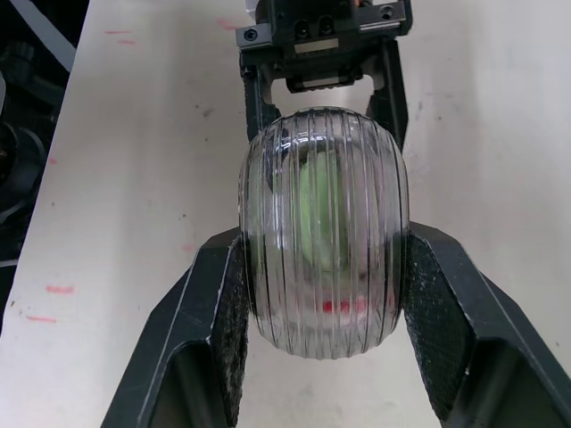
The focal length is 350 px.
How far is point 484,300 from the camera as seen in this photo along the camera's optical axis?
2.48 inches

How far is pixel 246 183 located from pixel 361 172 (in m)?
0.030

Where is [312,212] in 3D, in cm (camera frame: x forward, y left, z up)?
(8.1, -0.6, 0.0)

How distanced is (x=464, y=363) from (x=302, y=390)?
0.152 meters

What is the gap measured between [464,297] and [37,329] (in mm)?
261

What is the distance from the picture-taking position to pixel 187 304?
0.215 ft

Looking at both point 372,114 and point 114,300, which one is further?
point 114,300

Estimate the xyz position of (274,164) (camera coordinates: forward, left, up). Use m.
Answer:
(0.087, 0.003, 0.012)

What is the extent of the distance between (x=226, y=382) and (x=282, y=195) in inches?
1.66

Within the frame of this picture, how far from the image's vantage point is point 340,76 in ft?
0.525

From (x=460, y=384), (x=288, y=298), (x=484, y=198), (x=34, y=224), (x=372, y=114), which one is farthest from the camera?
(x=34, y=224)

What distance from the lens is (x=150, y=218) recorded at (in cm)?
23.6

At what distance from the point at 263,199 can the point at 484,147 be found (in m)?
0.189

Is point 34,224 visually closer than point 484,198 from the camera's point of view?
No

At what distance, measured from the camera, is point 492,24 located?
0.797 ft

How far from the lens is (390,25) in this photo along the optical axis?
12.8cm

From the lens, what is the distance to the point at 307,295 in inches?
3.29

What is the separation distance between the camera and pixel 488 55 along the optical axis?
23.6 centimetres

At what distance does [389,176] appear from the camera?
8.6cm

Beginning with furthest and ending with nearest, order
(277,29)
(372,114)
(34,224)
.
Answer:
(34,224) > (372,114) > (277,29)

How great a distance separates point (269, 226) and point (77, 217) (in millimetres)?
215

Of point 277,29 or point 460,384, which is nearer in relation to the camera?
point 460,384

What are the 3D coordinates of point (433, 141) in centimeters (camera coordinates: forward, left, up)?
(22.2, -9.5, 4.7)
